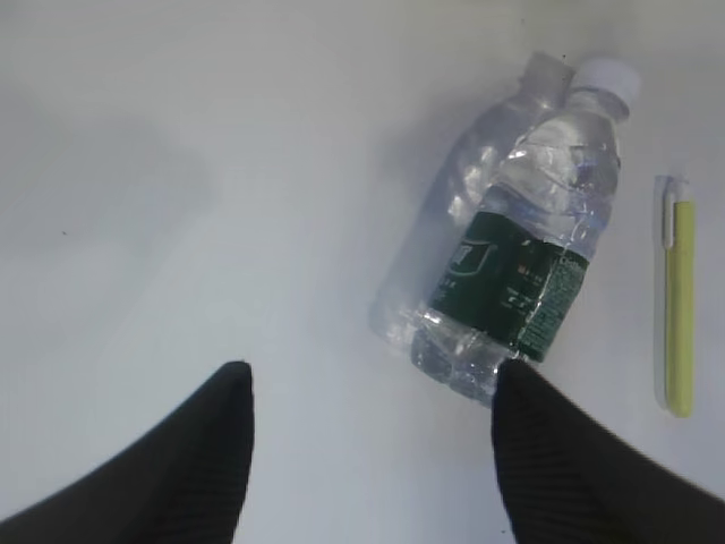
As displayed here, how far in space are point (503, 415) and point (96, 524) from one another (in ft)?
0.244

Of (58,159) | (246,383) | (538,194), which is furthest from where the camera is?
(58,159)

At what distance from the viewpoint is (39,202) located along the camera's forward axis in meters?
0.295

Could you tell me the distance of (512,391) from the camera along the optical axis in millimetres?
104

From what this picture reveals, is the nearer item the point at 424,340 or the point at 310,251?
the point at 424,340

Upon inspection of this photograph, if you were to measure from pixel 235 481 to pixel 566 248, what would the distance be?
193 millimetres

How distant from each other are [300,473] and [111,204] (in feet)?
0.574

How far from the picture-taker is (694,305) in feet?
1.034

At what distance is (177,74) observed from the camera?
0.986 feet

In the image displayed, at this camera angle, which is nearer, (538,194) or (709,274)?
(538,194)

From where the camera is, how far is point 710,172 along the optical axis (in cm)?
31.8

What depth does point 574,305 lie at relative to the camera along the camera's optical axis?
0.311m

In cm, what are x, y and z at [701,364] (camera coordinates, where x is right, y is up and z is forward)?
(19.0, -6.2, 31.5)

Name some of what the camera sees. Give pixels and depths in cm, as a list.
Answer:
- yellow-green pen [677, 299]: 30.7 cm
- bottle [527, 248]: 25.2 cm

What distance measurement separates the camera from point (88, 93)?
0.297 m

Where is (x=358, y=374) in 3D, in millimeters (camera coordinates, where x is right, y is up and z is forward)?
(-2, -66, 303)

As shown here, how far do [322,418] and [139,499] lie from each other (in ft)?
0.780

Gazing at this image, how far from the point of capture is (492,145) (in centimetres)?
31.0
